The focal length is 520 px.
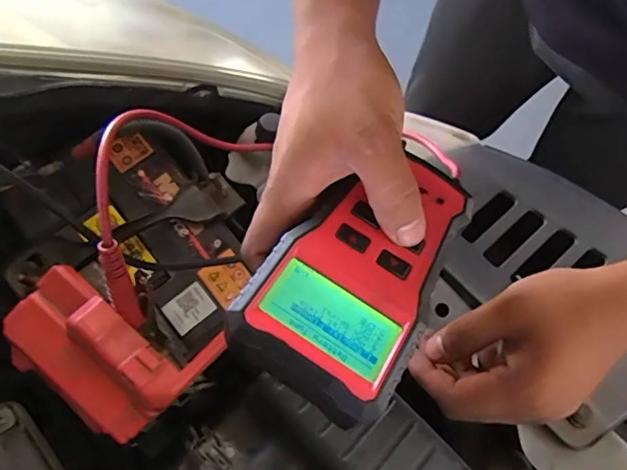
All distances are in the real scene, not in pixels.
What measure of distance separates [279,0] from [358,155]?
1469 mm

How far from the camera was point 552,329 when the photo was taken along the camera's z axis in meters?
0.296

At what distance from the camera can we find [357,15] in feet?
0.851

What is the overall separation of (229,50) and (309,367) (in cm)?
33.7

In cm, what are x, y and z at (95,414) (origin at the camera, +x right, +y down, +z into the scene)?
(-13.5, 11.1, 32.0)

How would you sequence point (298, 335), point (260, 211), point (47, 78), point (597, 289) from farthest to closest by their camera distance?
point (47, 78) > point (597, 289) > point (260, 211) > point (298, 335)

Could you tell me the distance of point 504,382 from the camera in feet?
0.969

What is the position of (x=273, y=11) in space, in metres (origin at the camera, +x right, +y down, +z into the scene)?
(-0.119, -0.673, 1.556)

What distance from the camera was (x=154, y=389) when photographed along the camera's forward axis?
0.994 feet

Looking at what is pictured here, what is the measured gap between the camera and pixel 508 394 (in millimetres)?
291

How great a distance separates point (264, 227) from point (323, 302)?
0.055 meters

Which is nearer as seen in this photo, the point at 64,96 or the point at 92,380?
the point at 92,380

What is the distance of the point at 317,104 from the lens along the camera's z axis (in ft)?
0.831

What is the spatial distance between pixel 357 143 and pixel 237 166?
209mm

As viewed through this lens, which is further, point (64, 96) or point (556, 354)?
point (64, 96)

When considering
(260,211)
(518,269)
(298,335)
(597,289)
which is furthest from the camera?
(518,269)

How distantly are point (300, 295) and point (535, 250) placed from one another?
253 millimetres

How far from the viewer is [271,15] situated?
1.552m

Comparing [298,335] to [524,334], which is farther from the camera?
[524,334]

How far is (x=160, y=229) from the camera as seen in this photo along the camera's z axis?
0.396 meters

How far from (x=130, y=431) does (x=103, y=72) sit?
0.828 ft

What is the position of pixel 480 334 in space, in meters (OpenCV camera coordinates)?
(0.101, 0.060, 0.313)

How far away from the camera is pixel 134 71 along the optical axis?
39.1 cm
